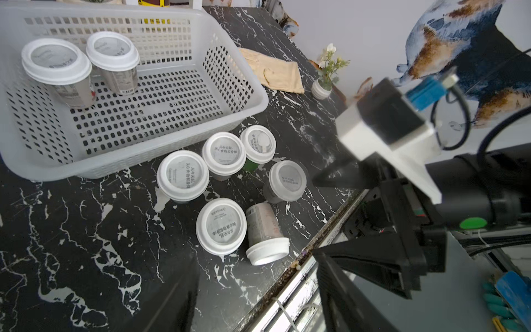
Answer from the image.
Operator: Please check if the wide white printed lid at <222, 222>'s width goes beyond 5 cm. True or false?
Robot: True
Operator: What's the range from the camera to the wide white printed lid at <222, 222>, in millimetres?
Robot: Approx. 265 mm
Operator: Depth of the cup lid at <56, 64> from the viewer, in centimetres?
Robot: Approx. 26.4 cm
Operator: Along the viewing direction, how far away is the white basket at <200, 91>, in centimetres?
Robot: Approx. 43.2 cm
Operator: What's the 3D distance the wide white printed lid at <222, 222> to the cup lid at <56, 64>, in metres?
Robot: Approx. 0.317 m
